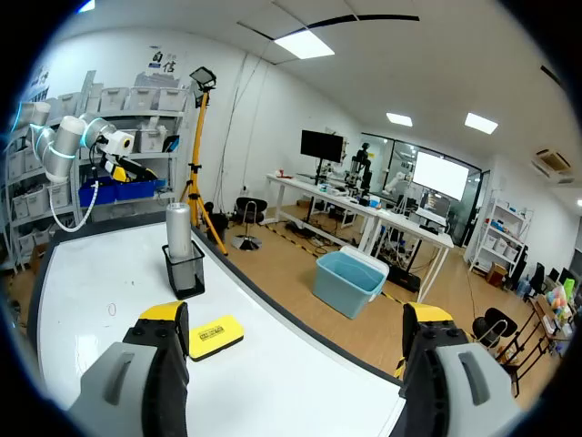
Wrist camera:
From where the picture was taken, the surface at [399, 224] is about 1522 millimetres away.
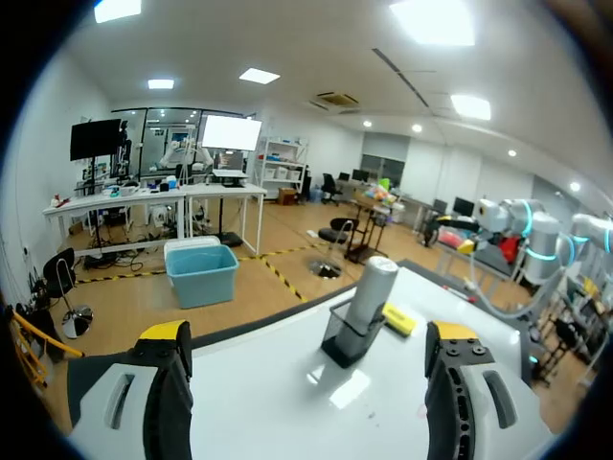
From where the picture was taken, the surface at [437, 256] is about 3369 millimetres away.
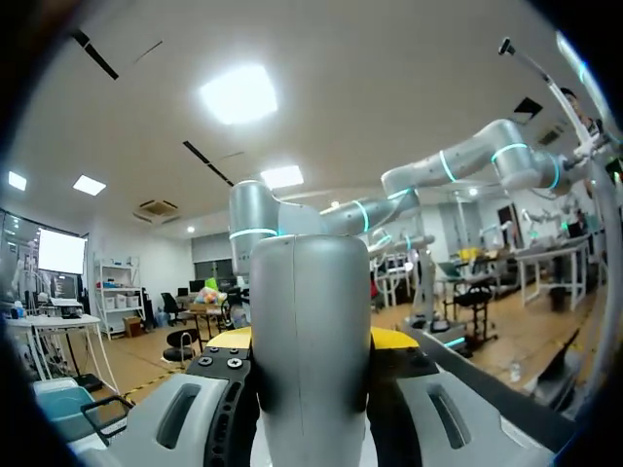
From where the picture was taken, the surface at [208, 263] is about 5085 millimetres away.
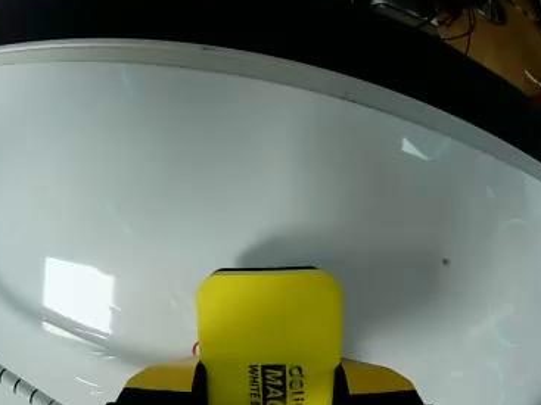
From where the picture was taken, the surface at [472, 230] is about 167 millimetres away.
